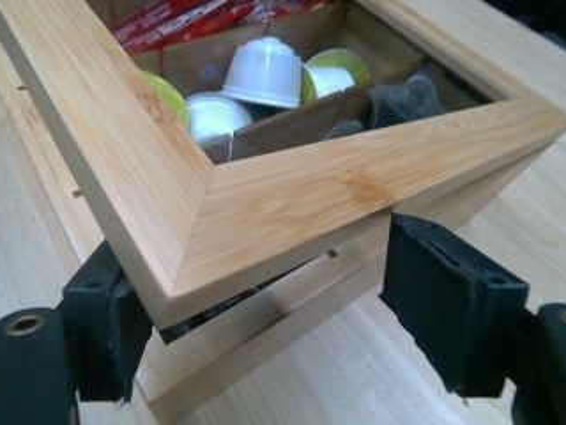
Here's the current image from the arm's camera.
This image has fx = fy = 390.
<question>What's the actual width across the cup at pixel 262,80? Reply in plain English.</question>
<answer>4.0 centimetres, roughly.</answer>
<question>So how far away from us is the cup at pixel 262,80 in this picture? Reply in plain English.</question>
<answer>Roughly 20.9 centimetres from the viewpoint.</answer>
